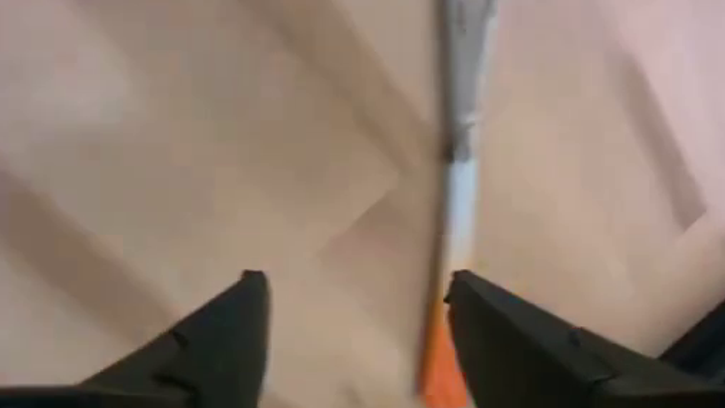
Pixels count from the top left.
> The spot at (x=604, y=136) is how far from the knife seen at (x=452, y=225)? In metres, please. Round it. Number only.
0.07
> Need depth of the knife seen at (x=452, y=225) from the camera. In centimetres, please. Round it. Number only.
17
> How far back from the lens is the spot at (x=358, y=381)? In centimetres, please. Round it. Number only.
18
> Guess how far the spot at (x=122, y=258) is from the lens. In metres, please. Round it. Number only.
0.14
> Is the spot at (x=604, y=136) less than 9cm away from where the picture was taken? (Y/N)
N
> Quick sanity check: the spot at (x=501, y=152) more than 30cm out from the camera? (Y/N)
N
